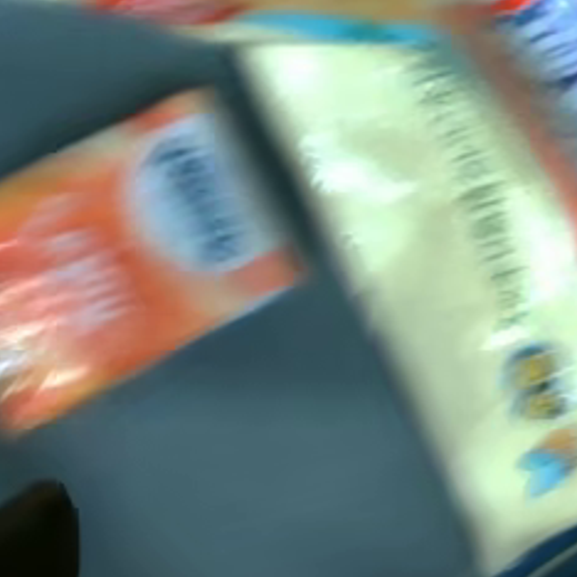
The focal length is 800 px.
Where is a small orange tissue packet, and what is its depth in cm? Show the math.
Pixel: (117, 250)
Edges: (44, 161), (150, 364)
Size in pixels = √((150 − 44)² + (364 − 161)²) = 229 px
True size ≈ 5.2 cm
Distance = focal length × true size ÷ size in pixels = 800 × 5.2 ÷ 229 = 18.2 cm
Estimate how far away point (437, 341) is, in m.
0.197
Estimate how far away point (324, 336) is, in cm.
21.6
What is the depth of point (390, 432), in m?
0.221
